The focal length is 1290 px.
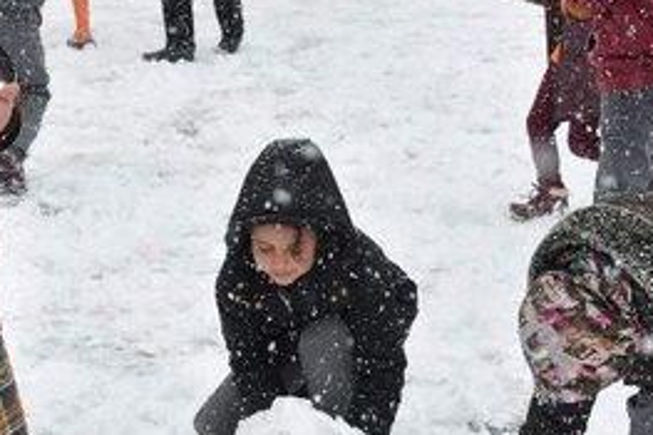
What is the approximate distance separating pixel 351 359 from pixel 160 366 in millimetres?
1248

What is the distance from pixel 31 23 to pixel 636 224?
14.1 feet

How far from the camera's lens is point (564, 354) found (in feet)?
8.92

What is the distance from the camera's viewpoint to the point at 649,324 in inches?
108

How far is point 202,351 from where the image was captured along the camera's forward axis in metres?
4.79

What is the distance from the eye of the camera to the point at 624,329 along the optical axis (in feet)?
8.83

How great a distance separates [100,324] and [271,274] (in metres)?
1.73

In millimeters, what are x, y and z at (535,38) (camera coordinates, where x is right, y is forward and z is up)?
(1588, 9965, 1365)

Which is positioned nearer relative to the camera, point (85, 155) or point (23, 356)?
point (23, 356)

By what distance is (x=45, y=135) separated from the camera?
7.45 m

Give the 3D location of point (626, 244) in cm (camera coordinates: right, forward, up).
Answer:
(62, 271, -6)

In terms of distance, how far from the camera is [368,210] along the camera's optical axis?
6.34 meters

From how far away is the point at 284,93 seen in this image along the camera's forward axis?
8.36m

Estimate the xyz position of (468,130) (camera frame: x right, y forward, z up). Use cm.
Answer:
(83, 764, 51)

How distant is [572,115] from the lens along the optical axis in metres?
5.87

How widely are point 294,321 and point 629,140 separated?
79.3 inches

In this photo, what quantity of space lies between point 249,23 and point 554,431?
24.9 ft

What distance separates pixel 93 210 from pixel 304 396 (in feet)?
9.16

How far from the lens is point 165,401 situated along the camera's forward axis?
4.38 m
